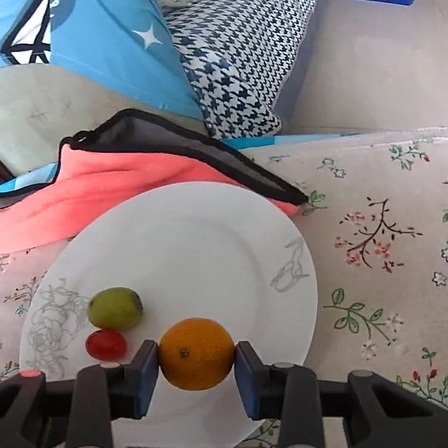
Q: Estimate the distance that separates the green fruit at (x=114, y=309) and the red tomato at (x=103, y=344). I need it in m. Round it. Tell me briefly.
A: Straight-line distance, the green fruit at (x=114, y=309) to the red tomato at (x=103, y=344): 0.02m.
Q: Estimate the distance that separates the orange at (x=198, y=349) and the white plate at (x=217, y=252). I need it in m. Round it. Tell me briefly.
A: Straight-line distance, the orange at (x=198, y=349) to the white plate at (x=217, y=252): 0.11m.
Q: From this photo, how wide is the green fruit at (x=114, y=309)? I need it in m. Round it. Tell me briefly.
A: In reality, the green fruit at (x=114, y=309) is 0.03m wide.
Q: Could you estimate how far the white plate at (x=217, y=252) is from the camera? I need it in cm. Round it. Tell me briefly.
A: The distance from the camera to the white plate at (x=217, y=252) is 24cm.
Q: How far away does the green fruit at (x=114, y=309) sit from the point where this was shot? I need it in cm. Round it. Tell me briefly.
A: Seen from the camera, the green fruit at (x=114, y=309) lies at a depth of 21cm.
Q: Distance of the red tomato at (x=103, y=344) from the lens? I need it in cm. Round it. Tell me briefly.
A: The estimated depth of the red tomato at (x=103, y=344) from the camera is 21cm.
